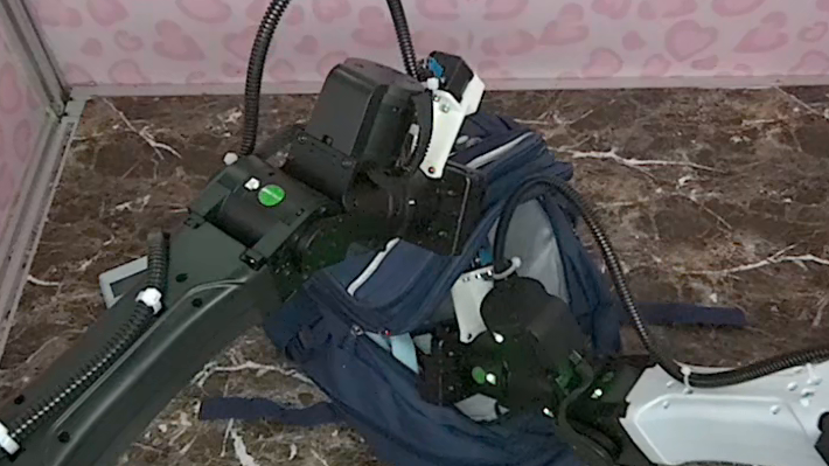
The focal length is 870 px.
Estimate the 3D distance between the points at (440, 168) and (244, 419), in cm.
42.8
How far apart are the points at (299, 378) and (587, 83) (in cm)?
59.9
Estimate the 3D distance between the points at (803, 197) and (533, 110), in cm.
36.5
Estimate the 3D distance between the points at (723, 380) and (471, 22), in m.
0.70
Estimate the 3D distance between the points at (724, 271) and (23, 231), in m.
0.88
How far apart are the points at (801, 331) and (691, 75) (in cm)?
42.1
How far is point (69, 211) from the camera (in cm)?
110.4
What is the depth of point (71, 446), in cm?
43.5
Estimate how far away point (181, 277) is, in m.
0.49
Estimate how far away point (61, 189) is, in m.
1.13
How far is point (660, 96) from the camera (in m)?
1.23
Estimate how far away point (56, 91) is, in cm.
124.6
